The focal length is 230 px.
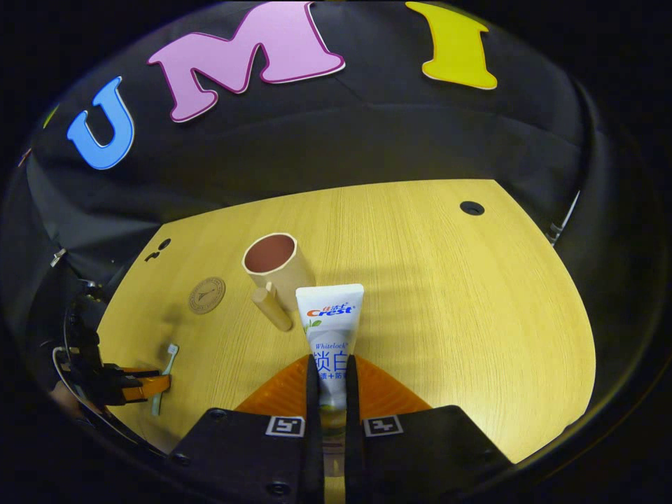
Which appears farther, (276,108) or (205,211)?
(205,211)

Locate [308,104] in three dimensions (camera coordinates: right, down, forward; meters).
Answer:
(-0.049, -0.318, 0.340)

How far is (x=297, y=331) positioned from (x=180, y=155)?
0.525 metres

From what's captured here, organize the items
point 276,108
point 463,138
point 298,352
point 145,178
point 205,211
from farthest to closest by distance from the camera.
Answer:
point 205,211
point 145,178
point 463,138
point 276,108
point 298,352

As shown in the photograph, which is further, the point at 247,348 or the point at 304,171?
the point at 304,171

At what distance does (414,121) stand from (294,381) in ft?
1.631

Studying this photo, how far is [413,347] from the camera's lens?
0.806 ft

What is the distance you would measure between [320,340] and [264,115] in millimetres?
451

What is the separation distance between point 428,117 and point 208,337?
24.39 inches

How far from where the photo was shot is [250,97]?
0.309 m

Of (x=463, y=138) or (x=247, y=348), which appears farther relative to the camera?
(x=463, y=138)

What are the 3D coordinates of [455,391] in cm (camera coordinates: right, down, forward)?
(14.2, 18.3, 18.8)

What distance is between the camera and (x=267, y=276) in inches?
10.20

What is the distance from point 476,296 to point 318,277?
249 mm

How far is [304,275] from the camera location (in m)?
0.307

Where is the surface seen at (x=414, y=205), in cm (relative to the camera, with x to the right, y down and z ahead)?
(16.8, -11.4, 45.5)

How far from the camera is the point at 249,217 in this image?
0.560 m

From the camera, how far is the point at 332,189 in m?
0.568

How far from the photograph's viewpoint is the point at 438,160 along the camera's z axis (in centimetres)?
45.0

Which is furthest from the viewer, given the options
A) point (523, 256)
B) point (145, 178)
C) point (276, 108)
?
point (145, 178)

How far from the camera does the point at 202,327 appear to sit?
0.324 m

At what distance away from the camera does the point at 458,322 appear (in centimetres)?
25.4

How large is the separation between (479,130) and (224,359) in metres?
0.694
